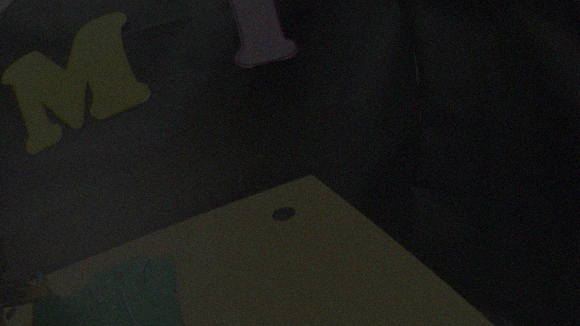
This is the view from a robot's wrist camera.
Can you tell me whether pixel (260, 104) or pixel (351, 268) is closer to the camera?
Pixel (351, 268).
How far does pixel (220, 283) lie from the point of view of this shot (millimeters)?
Approx. 445 millimetres.
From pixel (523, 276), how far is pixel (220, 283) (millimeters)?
Approx. 839 millimetres.
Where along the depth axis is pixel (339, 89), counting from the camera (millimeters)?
Approx. 761 millimetres.
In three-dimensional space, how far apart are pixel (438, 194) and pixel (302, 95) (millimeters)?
Approx. 537 millimetres.
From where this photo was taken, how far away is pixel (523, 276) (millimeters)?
Approx. 586 millimetres.
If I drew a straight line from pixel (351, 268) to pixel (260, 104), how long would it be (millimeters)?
Approx. 487 millimetres.
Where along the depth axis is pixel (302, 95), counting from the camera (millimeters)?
Approx. 735 millimetres.
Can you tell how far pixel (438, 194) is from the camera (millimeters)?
Approx. 834 millimetres.
